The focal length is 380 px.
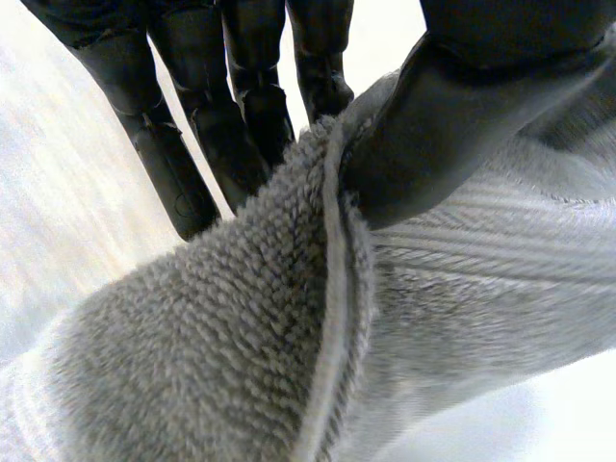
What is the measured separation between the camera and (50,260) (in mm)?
480

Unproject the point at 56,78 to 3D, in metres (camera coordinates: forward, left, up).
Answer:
(0.485, 0.327, 0.202)

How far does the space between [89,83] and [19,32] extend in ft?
0.289

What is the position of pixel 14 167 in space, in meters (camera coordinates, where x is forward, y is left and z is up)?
(0.462, 0.363, 0.082)

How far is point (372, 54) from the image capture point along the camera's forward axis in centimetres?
71.4

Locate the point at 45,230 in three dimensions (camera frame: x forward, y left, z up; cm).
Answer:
(47.8, 33.6, 0.5)

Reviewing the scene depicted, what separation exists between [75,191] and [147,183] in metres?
0.091

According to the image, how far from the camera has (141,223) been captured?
53.7cm

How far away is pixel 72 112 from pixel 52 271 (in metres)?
0.211

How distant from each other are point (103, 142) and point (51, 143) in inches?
2.36

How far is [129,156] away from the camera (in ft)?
1.738

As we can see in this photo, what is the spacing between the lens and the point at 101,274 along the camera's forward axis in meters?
0.511

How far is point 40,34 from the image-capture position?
47.7 centimetres

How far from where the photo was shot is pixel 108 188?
516 millimetres

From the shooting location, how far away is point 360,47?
0.711 m

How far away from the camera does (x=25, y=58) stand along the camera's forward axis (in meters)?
0.468

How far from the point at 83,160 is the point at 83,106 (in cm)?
7.2

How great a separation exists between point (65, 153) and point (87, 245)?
124 mm
